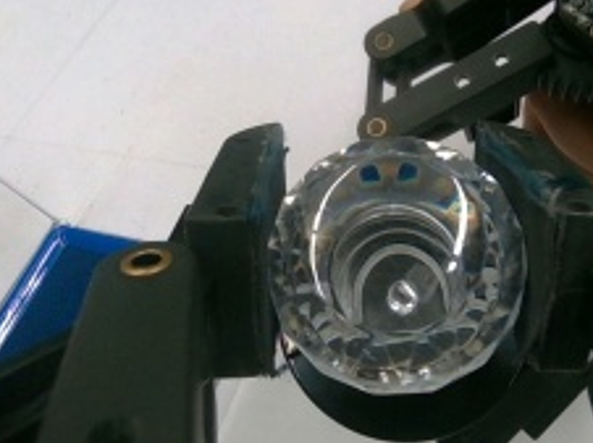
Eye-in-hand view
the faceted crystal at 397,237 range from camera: 9.2 centimeters
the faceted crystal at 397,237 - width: 3.9 centimeters
